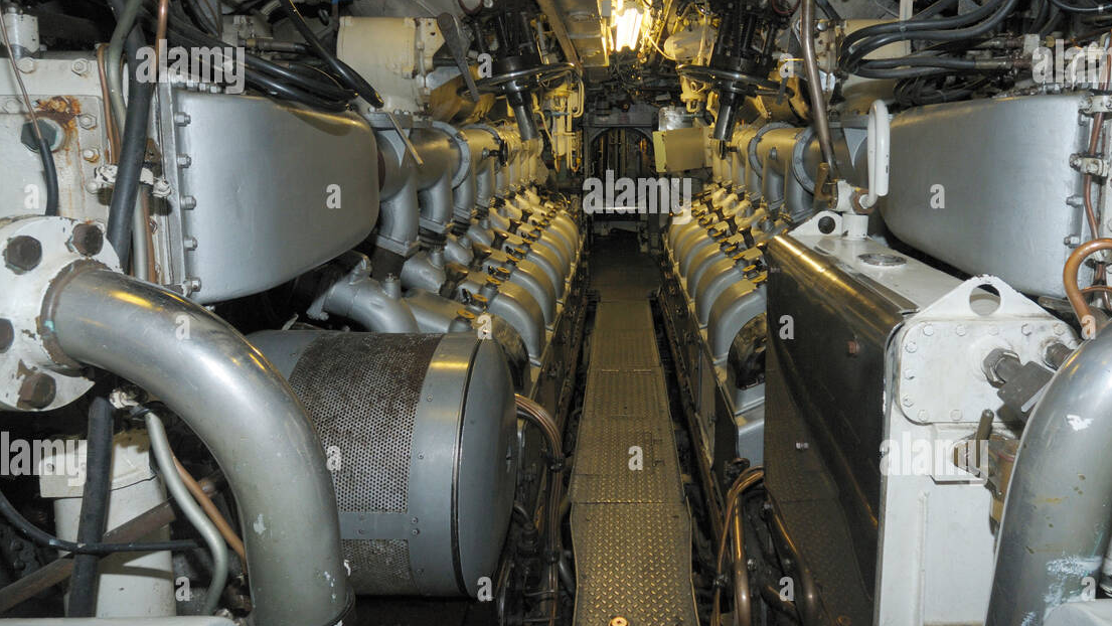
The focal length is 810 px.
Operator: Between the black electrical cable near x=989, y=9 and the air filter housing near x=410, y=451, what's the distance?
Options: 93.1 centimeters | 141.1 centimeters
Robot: 141.1 centimeters
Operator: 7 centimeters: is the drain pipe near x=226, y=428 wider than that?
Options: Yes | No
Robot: Yes
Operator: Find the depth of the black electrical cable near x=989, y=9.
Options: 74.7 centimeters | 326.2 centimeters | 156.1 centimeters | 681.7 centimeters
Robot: 156.1 centimeters
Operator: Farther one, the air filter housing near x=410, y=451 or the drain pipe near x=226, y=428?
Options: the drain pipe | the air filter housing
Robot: the air filter housing
